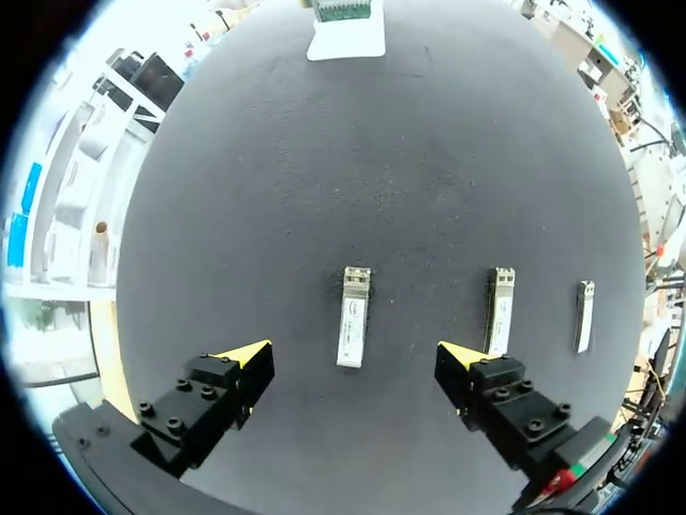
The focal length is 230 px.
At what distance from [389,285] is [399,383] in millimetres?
60

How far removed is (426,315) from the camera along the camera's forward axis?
123 mm

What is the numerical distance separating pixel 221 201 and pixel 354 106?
0.416 feet

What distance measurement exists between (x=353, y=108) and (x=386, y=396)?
0.203 metres

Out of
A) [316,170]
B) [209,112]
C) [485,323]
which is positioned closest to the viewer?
[485,323]

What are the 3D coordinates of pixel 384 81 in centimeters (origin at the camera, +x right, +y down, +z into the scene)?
(2.6, -15.7, 14.8)

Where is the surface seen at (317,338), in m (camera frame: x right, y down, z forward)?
(-0.021, 0.045, 0.128)

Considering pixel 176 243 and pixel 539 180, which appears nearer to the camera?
pixel 539 180

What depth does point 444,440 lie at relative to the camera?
109 mm

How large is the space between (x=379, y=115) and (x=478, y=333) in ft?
0.543

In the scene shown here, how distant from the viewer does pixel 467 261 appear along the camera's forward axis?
0.408ft

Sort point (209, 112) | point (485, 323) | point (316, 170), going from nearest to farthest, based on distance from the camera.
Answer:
point (485, 323) < point (316, 170) < point (209, 112)

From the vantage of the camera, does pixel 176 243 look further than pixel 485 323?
Yes

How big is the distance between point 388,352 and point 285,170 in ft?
0.451

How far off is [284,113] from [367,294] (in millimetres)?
160

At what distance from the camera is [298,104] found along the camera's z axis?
15.3 cm

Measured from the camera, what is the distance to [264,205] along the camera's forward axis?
14.3 cm

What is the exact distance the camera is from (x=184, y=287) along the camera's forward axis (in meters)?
0.143

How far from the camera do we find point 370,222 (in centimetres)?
13.3

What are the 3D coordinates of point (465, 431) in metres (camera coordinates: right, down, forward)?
(0.077, 0.117, 0.108)

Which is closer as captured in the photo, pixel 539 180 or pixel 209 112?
pixel 539 180

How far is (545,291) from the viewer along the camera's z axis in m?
0.115

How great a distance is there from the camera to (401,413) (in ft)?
0.382
